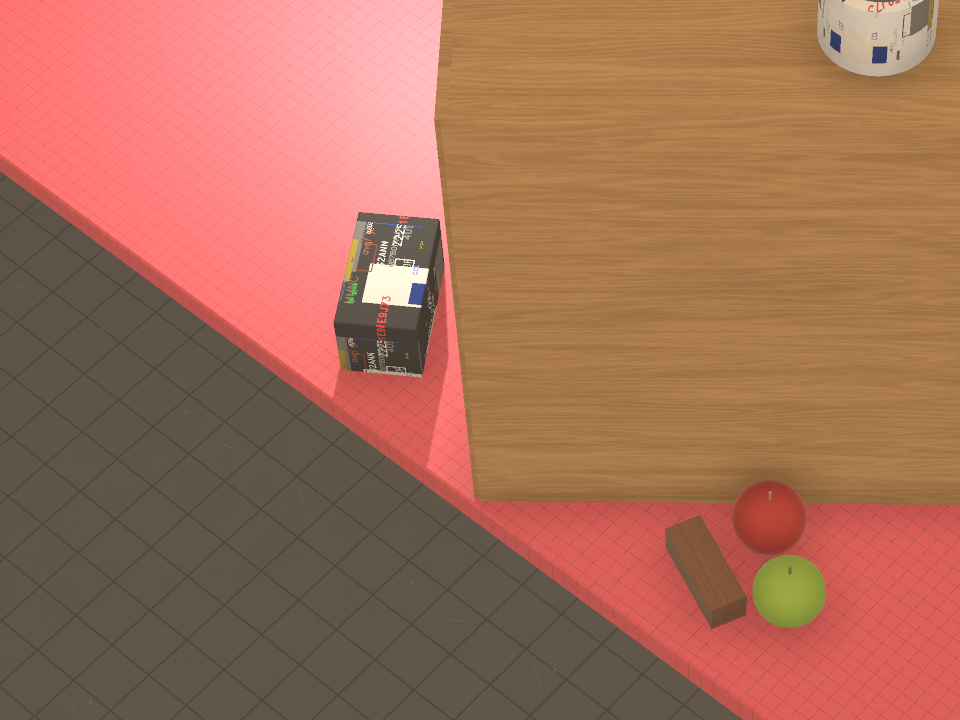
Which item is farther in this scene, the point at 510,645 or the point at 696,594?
the point at 510,645

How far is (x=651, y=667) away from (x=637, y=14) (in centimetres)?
123.3

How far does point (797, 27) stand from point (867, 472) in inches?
18.41

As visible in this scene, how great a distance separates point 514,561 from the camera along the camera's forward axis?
3.52 metres

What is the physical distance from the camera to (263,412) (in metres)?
3.66

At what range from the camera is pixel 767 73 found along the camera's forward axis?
2307 mm

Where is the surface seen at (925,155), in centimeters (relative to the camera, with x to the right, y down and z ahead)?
(32.6, -14.9, 229.9)

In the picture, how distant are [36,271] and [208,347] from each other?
0.812 ft

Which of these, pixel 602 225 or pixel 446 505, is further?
pixel 446 505

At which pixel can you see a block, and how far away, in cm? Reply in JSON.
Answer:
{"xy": [705, 571], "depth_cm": 261.4}

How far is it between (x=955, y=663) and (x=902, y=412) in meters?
0.21

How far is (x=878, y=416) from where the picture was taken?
257.2 cm

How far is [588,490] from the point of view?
105.57 inches

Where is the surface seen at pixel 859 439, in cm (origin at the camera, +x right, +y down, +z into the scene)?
(31.4, 6.6, 260.0)

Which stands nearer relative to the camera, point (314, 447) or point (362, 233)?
point (362, 233)

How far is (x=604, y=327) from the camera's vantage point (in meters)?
2.49

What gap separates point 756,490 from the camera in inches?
103.42

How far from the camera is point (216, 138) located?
295.8cm
